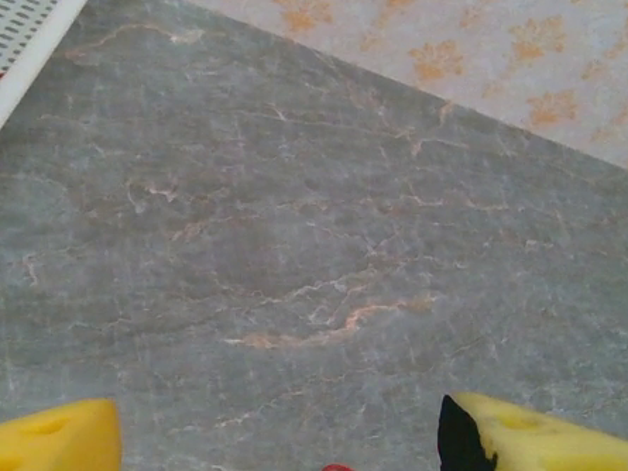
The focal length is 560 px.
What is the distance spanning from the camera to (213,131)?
44.8cm

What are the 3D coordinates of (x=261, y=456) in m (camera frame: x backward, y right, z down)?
(-0.345, -0.033, 0.136)

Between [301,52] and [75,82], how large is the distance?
22.0 cm

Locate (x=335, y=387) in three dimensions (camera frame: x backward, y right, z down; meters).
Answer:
(-0.386, 0.014, 0.104)

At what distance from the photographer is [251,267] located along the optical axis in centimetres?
40.3

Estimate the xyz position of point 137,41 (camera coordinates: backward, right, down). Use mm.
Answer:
(-460, -151, -167)

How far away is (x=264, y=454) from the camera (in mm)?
345

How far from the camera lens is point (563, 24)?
51.6 cm

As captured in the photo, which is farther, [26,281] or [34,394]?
[26,281]

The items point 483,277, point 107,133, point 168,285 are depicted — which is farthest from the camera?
point 483,277

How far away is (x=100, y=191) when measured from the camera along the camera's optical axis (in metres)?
0.381

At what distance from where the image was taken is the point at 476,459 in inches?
3.14

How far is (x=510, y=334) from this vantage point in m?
0.474

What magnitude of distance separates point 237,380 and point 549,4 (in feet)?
1.373

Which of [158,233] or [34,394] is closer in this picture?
[34,394]

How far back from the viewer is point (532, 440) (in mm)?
76

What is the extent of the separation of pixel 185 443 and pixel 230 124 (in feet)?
0.828

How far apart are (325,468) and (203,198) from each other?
8.11 inches

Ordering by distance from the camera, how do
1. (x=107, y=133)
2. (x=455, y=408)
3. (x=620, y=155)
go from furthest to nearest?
(x=620, y=155) > (x=107, y=133) > (x=455, y=408)

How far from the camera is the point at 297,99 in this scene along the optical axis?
50.4 centimetres

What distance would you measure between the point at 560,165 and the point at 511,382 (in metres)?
0.279

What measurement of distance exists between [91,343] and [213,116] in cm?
21.3

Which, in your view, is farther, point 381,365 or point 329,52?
point 329,52
